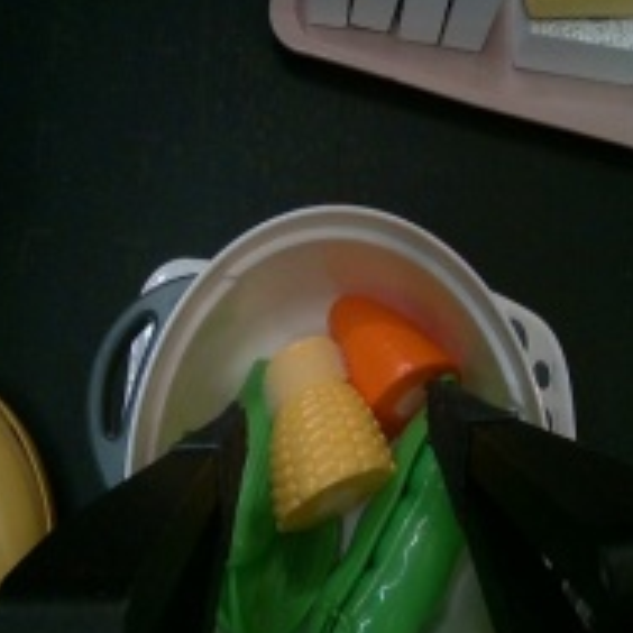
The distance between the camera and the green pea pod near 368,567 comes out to 0.171 m.
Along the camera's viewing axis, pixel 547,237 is 0.261 m out.
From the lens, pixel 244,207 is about 0.255 m away.
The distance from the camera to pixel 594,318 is 0.252 m.
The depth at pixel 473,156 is 0.270 m.
